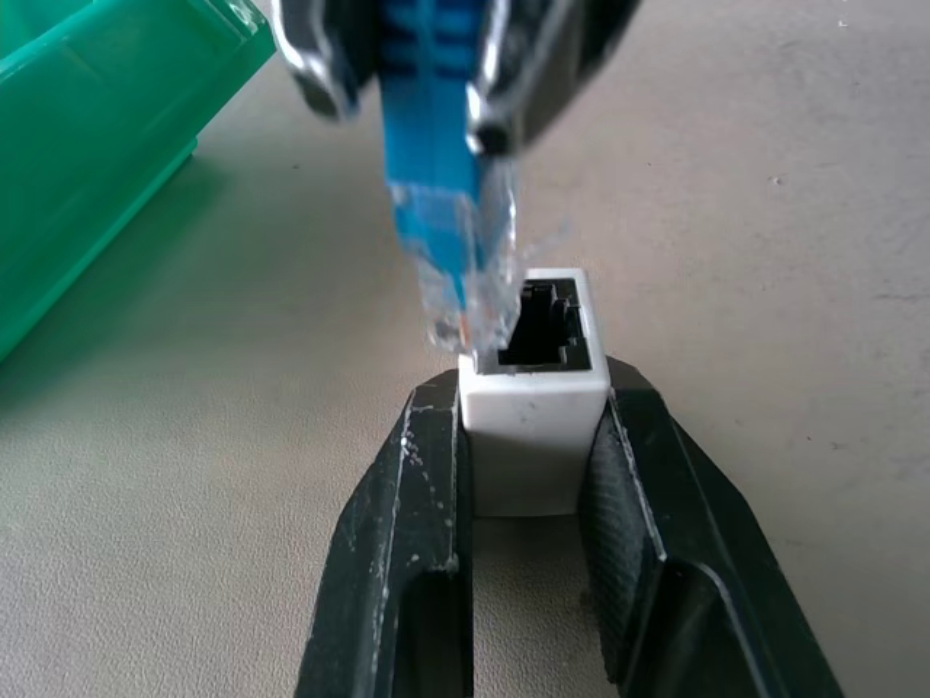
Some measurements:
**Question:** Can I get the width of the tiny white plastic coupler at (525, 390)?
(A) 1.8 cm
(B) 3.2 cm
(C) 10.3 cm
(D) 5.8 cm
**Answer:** A

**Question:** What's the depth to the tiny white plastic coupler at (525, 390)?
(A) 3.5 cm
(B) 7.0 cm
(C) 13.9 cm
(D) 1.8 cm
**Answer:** B

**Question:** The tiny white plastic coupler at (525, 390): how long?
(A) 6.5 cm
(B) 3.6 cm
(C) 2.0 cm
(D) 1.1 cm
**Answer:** B

